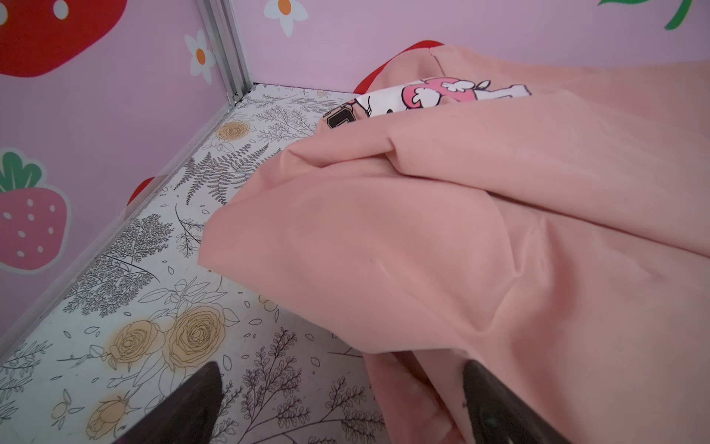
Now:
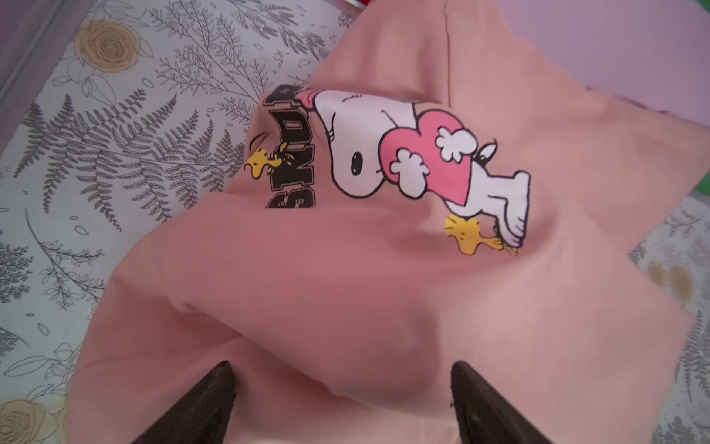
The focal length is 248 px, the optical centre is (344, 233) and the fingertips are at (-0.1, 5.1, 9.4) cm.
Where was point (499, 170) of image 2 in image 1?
[497, 88]
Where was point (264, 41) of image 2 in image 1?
[319, 114]
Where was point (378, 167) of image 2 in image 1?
[404, 107]
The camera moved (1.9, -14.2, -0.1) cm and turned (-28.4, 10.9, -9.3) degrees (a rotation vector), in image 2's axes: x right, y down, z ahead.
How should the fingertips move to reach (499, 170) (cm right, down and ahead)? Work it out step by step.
Match in image 1: (497, 88)
Lens distortion: small
Corrected for the turn = (497, 88) rotated by (28.4, -10.9, 9.3) degrees = (538, -81)
Disparity in y = -81 − 170 = -251 px
Pixels from centre = -81 − 233 = -314 px
Depth = (focal length × move down − pixels from centre × move ahead) ÷ disparity = (248 × (-14.2) − (-314) × (-0.1)) ÷ (-251) = (-3521.6 − 31.4) ÷ (-251) = -3553 ÷ (-251) = 14.2 cm
Right of the camera ≈ 8.9 cm
Down from the camera ≈ -3.3 cm
From the fingertips = (right, down, depth) − fingertips = (8.9, -3.3, 14.2) − (-0.1, 5.1, 9.4) = (9.0, -8.4, 4.8) cm
Would the fingertips close on that exact spot? no
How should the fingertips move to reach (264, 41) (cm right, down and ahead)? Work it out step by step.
Match in image 1: (319, 114)
Lens distortion: small
Corrected for the turn = (319, 114) rotated by (28.4, -10.9, 9.3) degrees = (287, -131)
Disparity in y = -131 − 41 = -172 px
Pixels from centre = -131 − 233 = -364 px
Depth = (focal length × move down − pixels from centre × move ahead) ÷ disparity = (248 × (-14.2) − (-364) × (-0.1)) ÷ (-172) = (-3521.6 − 36.4) ÷ (-172) = -3558 ÷ (-172) = 20.7 cm
Right of the camera ≈ -6.7 cm
Down from the camera ≈ -15.0 cm
From the fingertips = (right, down, depth) − fingertips = (-6.7, -15.0, 20.7) − (-0.1, 5.1, 9.4) = (-6.6, -20.1, 11.3) cm
Would the fingertips close on that exact spot? no
